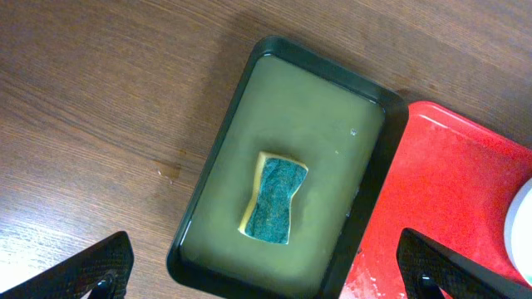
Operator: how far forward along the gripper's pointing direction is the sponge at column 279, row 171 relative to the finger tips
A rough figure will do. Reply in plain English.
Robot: 7in more.
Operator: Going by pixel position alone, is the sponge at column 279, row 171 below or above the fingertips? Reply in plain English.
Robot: In the 2D image, the sponge at column 279, row 171 is above the fingertips.
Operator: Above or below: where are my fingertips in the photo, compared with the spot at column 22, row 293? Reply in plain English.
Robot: The fingertips appear above the spot at column 22, row 293 in the photo.
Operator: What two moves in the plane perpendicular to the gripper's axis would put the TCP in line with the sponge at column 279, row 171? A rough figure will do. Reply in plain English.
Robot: Move the gripper 1in right and 3in down.
